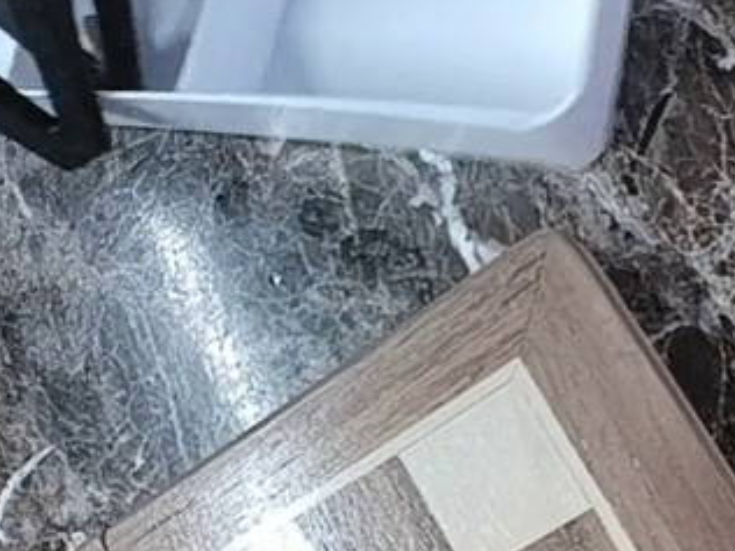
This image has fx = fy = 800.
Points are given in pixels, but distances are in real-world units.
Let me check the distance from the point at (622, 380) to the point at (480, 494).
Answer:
3.7 cm
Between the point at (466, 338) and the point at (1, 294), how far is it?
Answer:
18.6 cm
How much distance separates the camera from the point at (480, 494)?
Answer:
15.8 cm
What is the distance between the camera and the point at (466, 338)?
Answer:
16.4 cm
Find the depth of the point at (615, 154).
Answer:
18.0 cm
